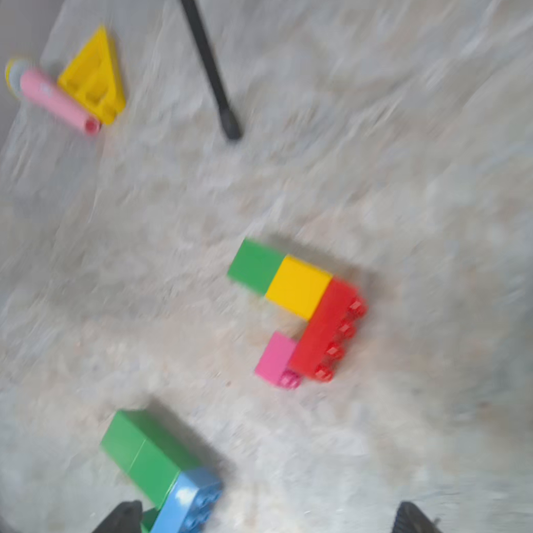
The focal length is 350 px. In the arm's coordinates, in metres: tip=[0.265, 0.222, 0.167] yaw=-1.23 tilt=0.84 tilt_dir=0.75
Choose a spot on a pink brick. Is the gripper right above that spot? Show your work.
Pink brick: pixel (273, 370)
Going straight down, the gripper lands at: (361, 465)
Gap right in the picture ~ -0.049 m
Gap up in the picture ~ 0.056 m
Picture right, in the arm's axes = (cos(yaw), sin(yaw)) = (cos(-1.23), sin(-1.23)) = (0.334, -0.942)
Picture up, in the arm's axes = (-sin(yaw), cos(yaw)) = (0.942, 0.334)
Move = gap right * picture right + gap up * picture up = -0.049 * (0.334, -0.942) + 0.056 * (0.942, 0.334) = (0.036, 0.065) m
Goal = tip + move = (0.265, 0.222) + (0.036, 0.065) = (0.301, 0.287) m
Distance to move = sqrt(0.036**2 + 0.065**2) = 0.074 m
Lined up (within 0.02 m)? 0.074 >= 0.02, so no
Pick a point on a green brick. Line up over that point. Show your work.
Green brick: pixel (256, 263)
Going straight down, the gripper lands at: (361, 465)
Gap right in the picture ~ -0.062 m
Gap up in the picture ~ 0.130 m
Picture right, in the arm's axes = (cos(yaw), sin(yaw)) = (cos(-1.23), sin(-1.23)) = (0.334, -0.942)
Picture up, in the arm's axes = (-sin(yaw), cos(yaw)) = (0.942, 0.334)
Move = gap right * picture right + gap up * picture up = -0.062 * (0.334, -0.942) + 0.130 * (0.942, 0.334) = (0.102, 0.102) m
Goal = tip + move = (0.265, 0.222) + (0.102, 0.102) = (0.367, 0.324) m
Distance to move = sqrt(0.102**2 + 0.102**2) = 0.144 m
Lined up already (within 0.02 m)? 0.144 >= 0.02, so no
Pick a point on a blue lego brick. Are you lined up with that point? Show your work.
Blue lego brick: pixel (184, 514)
Going straight down, the gripper lands at: (361, 465)
Gap right in the picture ~ -0.119 m
Gap up in the picture ~ -0.033 m
Picture right, in the arm's axes = (cos(yaw), sin(yaw)) = (cos(-1.23), sin(-1.23)) = (0.334, -0.942)
Picture up, in the arm's axes = (-sin(yaw), cos(yaw)) = (0.942, 0.334)
Move = gap right * picture right + gap up * picture up = -0.119 * (0.334, -0.942) + (-0.033) * (0.942, 0.334) = (-0.071, 0.101) m
Goal = tip + move = (0.265, 0.222) + (-0.071, 0.101) = (0.194, 0.323) m
Distance to move = sqrt((-0.071)**2 + 0.101**2) = 0.123 m
Lined up (within 0.02 m)? 0.123 >= 0.02, so no
